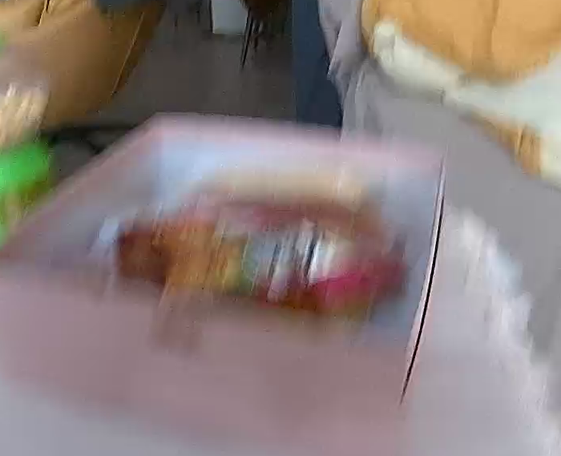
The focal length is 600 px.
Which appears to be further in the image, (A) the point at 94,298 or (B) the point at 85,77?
(B) the point at 85,77

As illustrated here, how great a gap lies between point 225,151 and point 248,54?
290.3 centimetres

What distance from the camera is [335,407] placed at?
21.6 centimetres

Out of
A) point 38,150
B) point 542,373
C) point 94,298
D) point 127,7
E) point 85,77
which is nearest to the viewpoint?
point 94,298

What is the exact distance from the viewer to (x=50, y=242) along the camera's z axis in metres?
0.295

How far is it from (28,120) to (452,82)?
72.6 cm

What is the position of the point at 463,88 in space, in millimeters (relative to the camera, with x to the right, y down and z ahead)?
(286, -227, 895)

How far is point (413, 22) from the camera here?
3.037ft

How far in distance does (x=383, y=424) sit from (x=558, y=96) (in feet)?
2.105

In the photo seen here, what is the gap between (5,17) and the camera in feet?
4.432

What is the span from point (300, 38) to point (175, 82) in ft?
4.454

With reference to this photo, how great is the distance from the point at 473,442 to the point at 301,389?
8.7cm

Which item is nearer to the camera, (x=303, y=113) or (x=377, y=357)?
(x=377, y=357)

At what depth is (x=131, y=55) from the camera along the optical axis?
5.297 ft

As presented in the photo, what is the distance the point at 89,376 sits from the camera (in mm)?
251

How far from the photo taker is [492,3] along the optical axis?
835mm

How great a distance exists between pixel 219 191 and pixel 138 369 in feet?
0.476

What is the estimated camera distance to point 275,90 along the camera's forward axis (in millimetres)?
2564

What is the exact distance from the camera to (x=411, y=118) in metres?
0.893

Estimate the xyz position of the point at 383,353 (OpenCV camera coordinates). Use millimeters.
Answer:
(36, 42, 200)

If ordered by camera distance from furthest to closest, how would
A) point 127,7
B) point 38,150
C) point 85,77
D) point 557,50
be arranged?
point 85,77, point 127,7, point 557,50, point 38,150

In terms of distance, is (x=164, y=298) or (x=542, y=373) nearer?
(x=164, y=298)

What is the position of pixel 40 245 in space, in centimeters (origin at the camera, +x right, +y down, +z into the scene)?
(-12.0, 0.6, 28.5)
